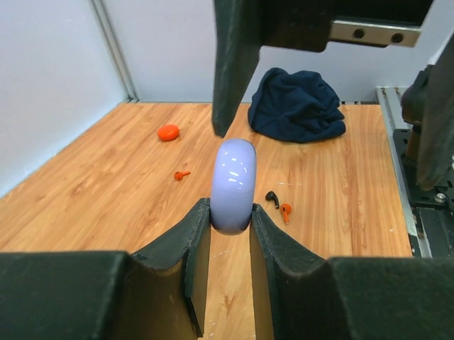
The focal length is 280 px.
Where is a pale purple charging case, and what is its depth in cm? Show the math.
Position in the image: (235, 166)
Opposite edges: (228, 234), (238, 138)
Span in the image = sqrt((238 - 228)**2 + (234 - 138)**2) = 97 px
Physical span ~ 4.6 cm
Distance = focal length * physical span / span in the image = 280 * 4.6 / 97 = 13.3 cm
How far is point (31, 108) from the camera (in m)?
0.613
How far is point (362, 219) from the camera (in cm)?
38.3
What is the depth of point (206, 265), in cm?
12.0
